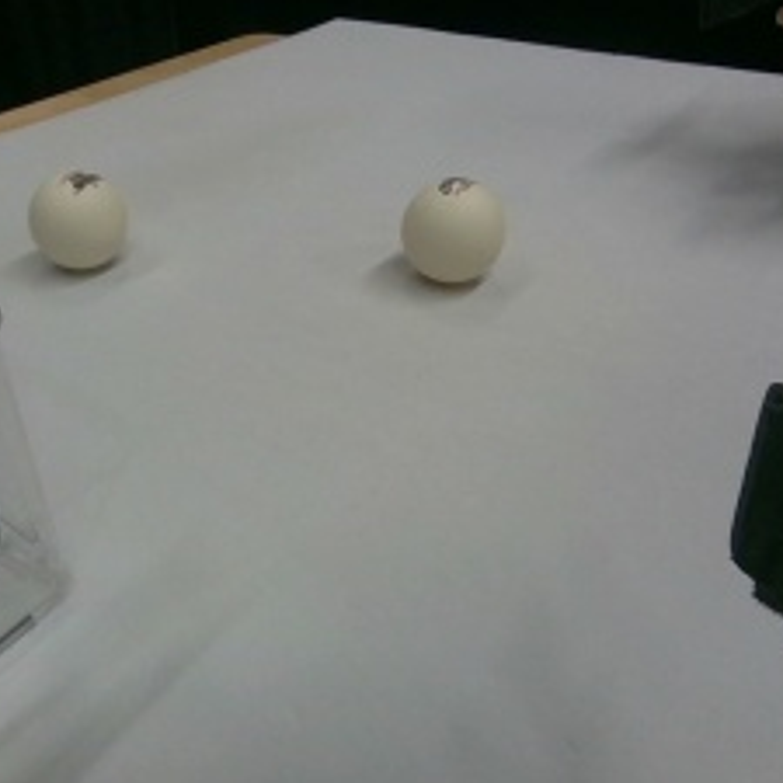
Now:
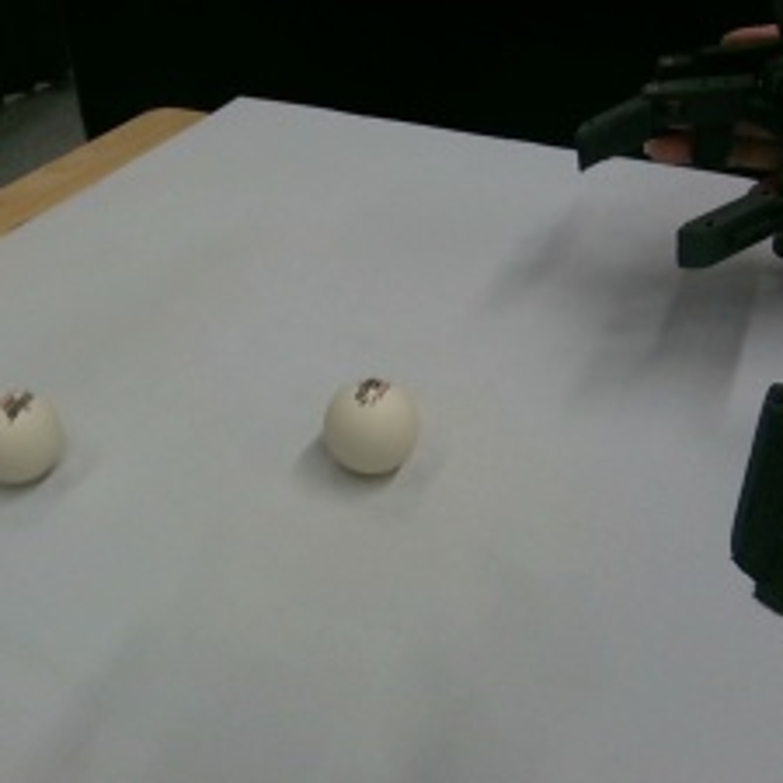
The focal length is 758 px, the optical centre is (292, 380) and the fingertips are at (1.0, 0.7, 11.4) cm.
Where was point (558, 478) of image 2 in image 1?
[659, 304]
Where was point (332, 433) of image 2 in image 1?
[410, 236]
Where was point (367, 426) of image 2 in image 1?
[448, 224]
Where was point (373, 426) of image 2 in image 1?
[455, 225]
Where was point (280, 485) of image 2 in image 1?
[347, 290]
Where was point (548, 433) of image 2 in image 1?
[649, 268]
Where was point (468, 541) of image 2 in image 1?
[552, 346]
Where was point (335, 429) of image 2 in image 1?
[413, 230]
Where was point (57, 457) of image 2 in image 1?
[119, 254]
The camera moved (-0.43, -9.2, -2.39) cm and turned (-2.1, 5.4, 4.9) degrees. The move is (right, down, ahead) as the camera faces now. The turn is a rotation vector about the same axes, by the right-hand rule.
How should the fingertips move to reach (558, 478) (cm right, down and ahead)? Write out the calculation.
In image 1: (659, 304)
Lens distortion: small
With the camera's turn undone = (659, 304) rotated by (2.1, -5.4, -4.9) degrees = (567, 252)
Disparity in y = 252 - 478 = -226 px
Pixels from centre = 252 - 380 = -128 px
Depth = (focal length · move down - pixels from centre · move ahead) / disparity = (758 · (-9.2) - (-128) · (-2.39)) / (-226) = (-6973.6 - 305.92) / (-226) = -7279.52 / (-226) = 32.2 cm
Right of the camera = (x - centre x) · depth / focal length = (558 - 292) · 32.2 / 758 = 11.3 cm
Down from the camera = (y - centre y) · depth / focal length = (478 - 380) · 32.2 / 758 = 4.2 cm
From the fingertips = (right, down, depth) - fingertips = (11.3, 4.2, 32.2) - (1.0, 0.7, 11.4) = (10.3, 3.5, 20.8) cm
Would the fingertips close on that exact spot? no
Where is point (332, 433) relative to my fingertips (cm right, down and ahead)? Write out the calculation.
In image 1: (410, 236)
Lens distortion: small
With the camera's turn undone = (410, 236) rotated by (2.1, -5.4, -4.9) degrees = (325, 202)
Disparity in y = 202 - 433 = -231 px
Pixels from centre = 202 - 380 = -178 px
Depth = (focal length · move down - pixels from centre · move ahead) / disparity = (758 · (-9.2) - (-178) · (-2.39)) / (-231) = (-6973.6 - 425.42) / (-231) = -7399.02 / (-231) = 32.0 cm
Right of the camera = (x - centre x) · depth / focal length = (332 - 292) · 32.0 / 758 = 1.7 cm
Down from the camera = (y - centre y) · depth / focal length = (433 - 380) · 32.0 / 758 = 2.2 cm
From the fingertips = (right, down, depth) - fingertips = (1.7, 2.2, 32.0) - (1.0, 0.7, 11.4) = (0.7, 1.5, 20.6) cm
Would the fingertips close on that exact spot? no
